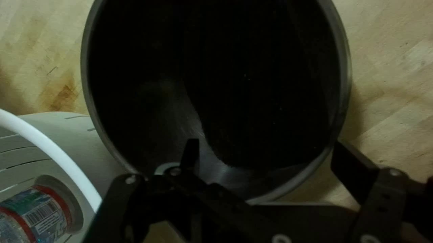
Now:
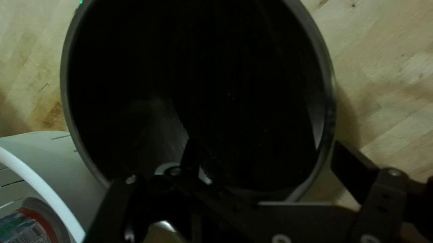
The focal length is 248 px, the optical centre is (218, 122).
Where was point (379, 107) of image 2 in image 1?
[382, 93]
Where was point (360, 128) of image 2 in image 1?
[363, 113]
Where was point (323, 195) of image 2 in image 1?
[325, 178]
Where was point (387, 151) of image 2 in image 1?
[388, 135]
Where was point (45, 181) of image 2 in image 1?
[66, 153]
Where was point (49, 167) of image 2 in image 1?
[68, 142]
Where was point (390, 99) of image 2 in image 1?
[393, 85]
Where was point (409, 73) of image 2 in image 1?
[412, 61]
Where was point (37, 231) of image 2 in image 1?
[52, 206]
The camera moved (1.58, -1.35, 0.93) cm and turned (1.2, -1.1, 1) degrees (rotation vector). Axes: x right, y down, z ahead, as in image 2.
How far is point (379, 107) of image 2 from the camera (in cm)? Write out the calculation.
In image 1: (382, 93)
Lens distortion: small
Without the rotation = (382, 93) rotated by (-1.2, 1.1, -1) degrees = (388, 95)
Parallax in y = 95 − 107 = -12 px
Pixels from centre = 95 − 122 = -27 px
Depth = (focal length × move down − pixels from centre × move ahead) / parallax = (248 × (-1.35) − (-27) × 0.93) / (-12) = (-334.8 − (-25.11)) / (-12) = -309.69 / (-12) = 25.8 cm
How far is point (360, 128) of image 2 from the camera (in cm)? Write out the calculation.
In image 1: (363, 113)
Lens distortion: small
Without the rotation = (363, 113) rotated by (-1.2, 1.1, -1) degrees = (369, 116)
Parallax in y = 116 − 128 = -12 px
Pixels from centre = 116 − 122 = -6 px
Depth = (focal length × move down − pixels from centre × move ahead) / parallax = (248 × (-1.35) − (-6) × 0.93) / (-12) = (-334.8 − (-5.58)) / (-12) = -329.22 / (-12) = 27.4 cm
